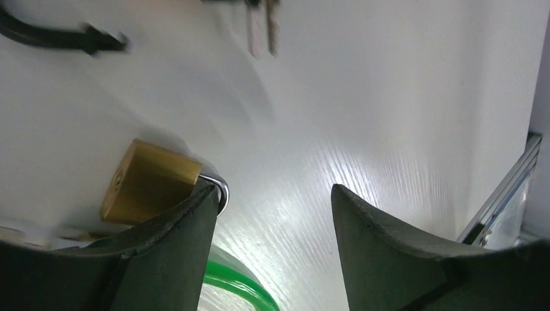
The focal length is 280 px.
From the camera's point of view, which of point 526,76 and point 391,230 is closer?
point 391,230

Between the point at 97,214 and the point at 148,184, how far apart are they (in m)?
0.028

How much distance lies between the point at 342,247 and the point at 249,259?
0.078m

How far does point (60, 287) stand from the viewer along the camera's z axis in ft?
0.153

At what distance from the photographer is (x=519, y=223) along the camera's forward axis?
625 millimetres

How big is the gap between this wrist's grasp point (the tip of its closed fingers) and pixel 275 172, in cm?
2.0

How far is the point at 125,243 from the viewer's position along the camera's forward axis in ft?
0.235

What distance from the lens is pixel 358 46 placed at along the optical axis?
6.87 inches

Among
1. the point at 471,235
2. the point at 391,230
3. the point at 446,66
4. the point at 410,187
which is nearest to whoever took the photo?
the point at 391,230

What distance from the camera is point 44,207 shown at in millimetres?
107

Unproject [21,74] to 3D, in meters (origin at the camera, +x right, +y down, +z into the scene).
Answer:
(-0.085, -0.027, 0.092)

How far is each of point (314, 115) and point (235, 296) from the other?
0.127m

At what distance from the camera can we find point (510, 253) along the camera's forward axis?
0.131 ft

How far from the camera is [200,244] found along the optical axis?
119mm

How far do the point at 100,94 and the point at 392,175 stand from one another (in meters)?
0.226

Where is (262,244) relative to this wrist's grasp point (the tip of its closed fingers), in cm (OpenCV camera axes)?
(-0.7, 4.0, 3.2)

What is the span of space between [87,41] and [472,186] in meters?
0.448

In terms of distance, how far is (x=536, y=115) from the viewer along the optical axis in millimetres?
491

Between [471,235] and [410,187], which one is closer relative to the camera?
[410,187]

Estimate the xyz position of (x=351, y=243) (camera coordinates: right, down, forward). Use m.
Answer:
(0.029, 0.034, 0.109)

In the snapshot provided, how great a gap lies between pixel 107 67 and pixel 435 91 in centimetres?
24.8

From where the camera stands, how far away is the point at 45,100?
9.7cm

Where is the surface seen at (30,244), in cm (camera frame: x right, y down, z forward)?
(-9.3, 3.3, 10.4)

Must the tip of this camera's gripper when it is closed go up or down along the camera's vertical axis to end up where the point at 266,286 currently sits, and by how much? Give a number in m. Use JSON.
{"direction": "down", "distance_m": 0.075}

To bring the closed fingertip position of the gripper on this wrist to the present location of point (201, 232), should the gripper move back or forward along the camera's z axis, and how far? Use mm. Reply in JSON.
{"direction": "back", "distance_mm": 30}

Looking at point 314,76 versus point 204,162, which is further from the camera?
point 314,76

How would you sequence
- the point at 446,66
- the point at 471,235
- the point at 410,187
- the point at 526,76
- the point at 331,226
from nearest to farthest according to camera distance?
the point at 331,226
the point at 446,66
the point at 410,187
the point at 526,76
the point at 471,235
